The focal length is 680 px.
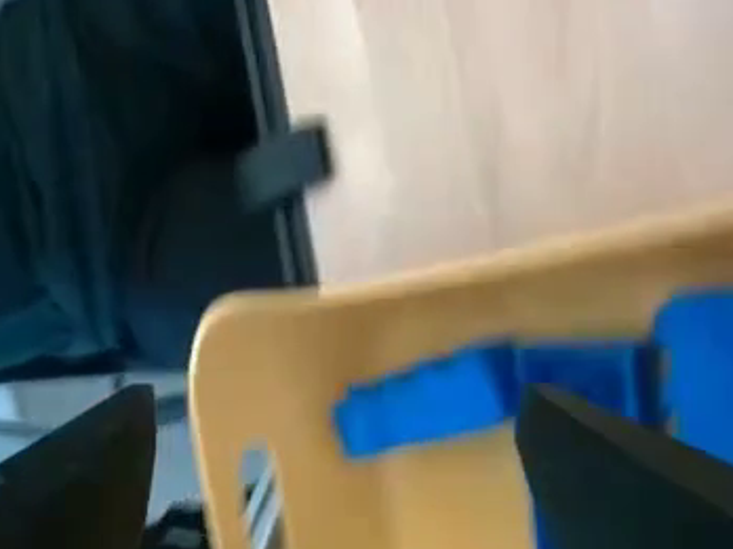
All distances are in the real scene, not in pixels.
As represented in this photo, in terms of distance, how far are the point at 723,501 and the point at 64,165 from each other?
52.3cm

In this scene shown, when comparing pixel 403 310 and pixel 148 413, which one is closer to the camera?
pixel 148 413

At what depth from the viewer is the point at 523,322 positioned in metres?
0.220

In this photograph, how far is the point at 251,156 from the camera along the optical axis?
29.2 cm

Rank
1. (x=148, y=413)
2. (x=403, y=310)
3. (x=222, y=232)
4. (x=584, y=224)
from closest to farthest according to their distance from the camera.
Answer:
(x=148, y=413), (x=584, y=224), (x=403, y=310), (x=222, y=232)

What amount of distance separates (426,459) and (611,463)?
0.166 m

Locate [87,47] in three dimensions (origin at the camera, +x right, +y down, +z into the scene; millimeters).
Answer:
(-219, -179, 514)

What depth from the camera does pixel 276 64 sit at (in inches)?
11.47

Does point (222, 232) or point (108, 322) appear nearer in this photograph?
point (222, 232)

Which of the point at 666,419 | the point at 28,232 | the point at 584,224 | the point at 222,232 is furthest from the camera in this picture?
the point at 28,232

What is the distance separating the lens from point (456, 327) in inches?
9.21

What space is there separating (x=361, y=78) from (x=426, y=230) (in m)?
0.065

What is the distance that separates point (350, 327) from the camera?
23.8 centimetres

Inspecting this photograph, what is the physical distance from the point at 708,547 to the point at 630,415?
0.366ft

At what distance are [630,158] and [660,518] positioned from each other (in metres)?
0.143

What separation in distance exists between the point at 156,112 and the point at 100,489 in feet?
1.591

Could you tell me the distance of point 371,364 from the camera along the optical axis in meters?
0.251

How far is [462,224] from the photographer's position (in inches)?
9.33

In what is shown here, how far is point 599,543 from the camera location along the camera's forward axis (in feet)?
0.287

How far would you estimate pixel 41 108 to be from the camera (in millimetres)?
504

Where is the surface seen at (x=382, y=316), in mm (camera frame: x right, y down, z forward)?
(5, 15, 242)

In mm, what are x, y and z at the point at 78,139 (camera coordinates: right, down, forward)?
(-222, -104, 503)

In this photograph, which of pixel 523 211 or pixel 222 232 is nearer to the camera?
pixel 523 211
